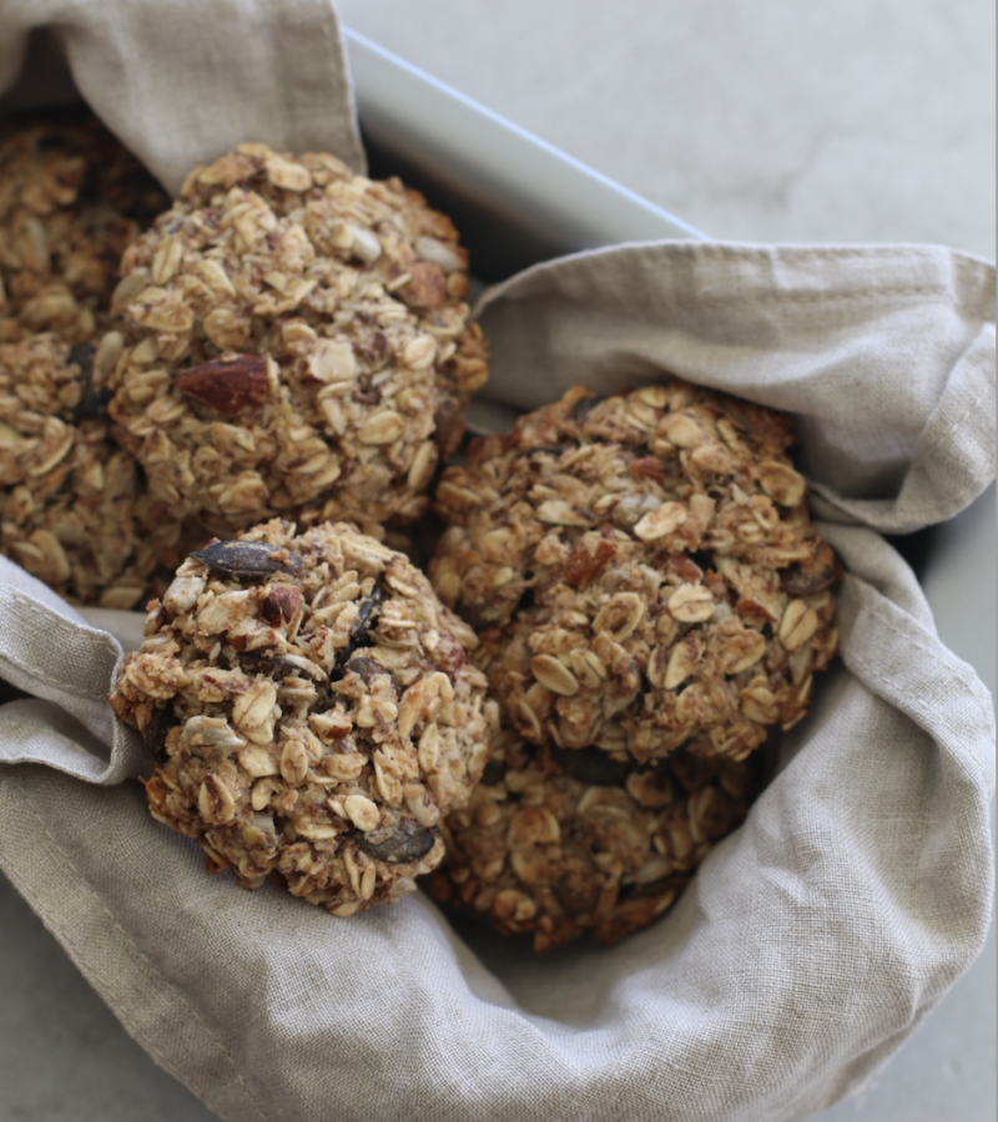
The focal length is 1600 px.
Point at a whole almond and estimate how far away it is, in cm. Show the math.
Location: (227, 383)
Endpoints: (175, 385), (266, 380)
Apparent size = √((266 − 175)² + (385 − 380)²) = 91 px
Real size ≈ 1.7 cm
Distance = focal length × real size / apparent size = 1600 × 1.7 / 91 = 29.9 cm
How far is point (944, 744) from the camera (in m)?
0.29
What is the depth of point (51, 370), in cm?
32.5
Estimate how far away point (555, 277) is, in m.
0.33
